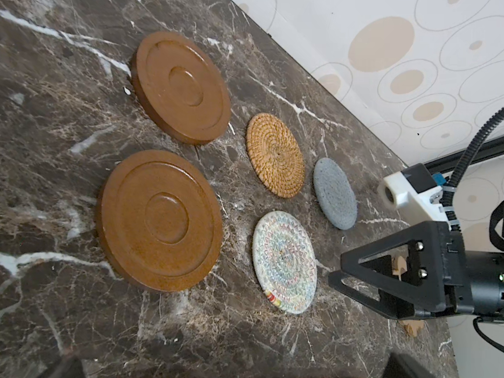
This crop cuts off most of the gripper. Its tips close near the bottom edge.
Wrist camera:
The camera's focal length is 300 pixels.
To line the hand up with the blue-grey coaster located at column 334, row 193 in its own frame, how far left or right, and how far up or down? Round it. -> Shift 15 centimetres to the right and 11 centimetres down.
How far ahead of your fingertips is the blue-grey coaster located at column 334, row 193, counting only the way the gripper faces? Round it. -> About 35 centimetres, forward only.
